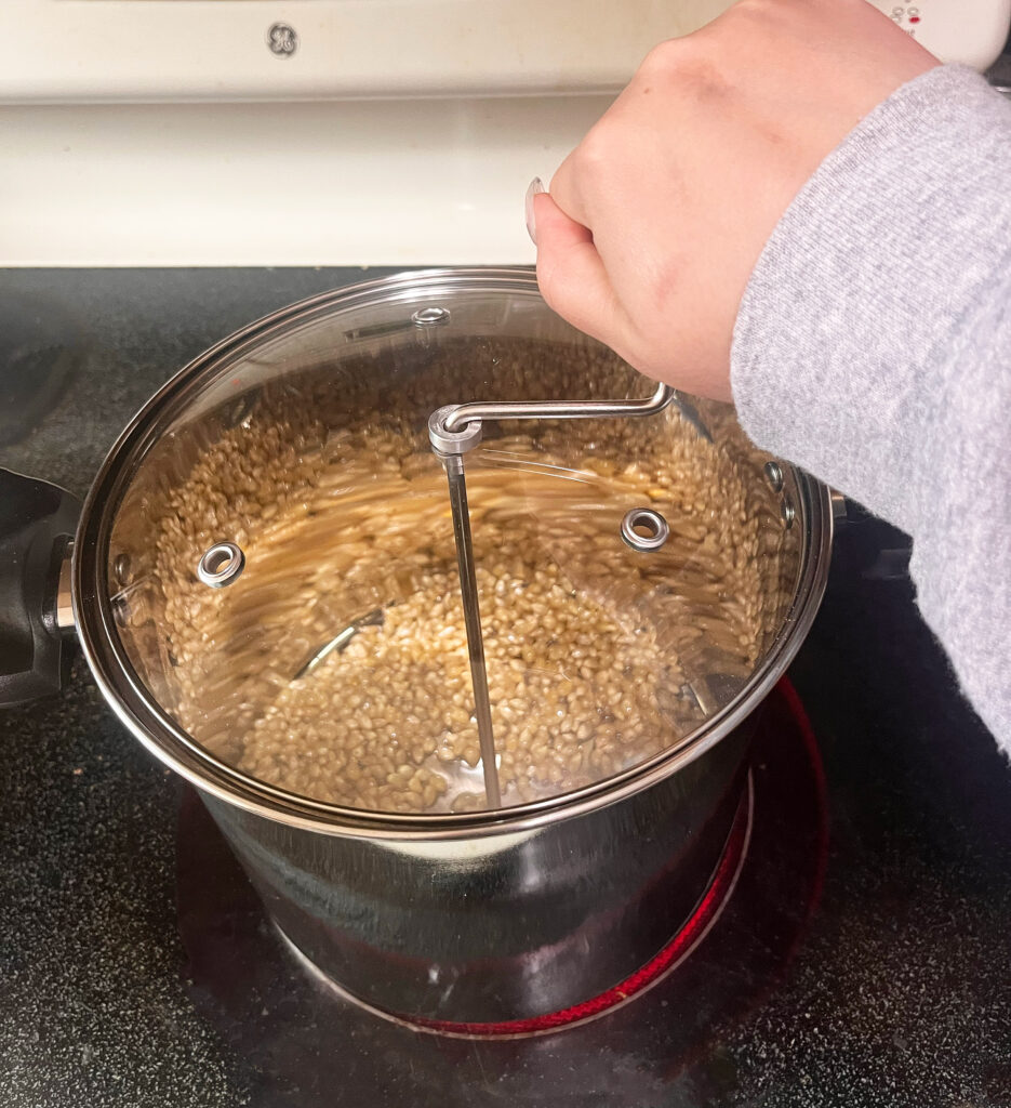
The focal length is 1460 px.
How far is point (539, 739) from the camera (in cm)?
56.9
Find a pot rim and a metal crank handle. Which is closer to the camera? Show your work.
Pot rim: pixel (321, 810), depth ~ 43.2 cm
Metal crank handle: pixel (470, 416), depth ~ 50.1 cm
Depths: 43.2 < 50.1
Closer: pot rim
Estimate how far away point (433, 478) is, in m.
0.586
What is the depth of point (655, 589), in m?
0.570
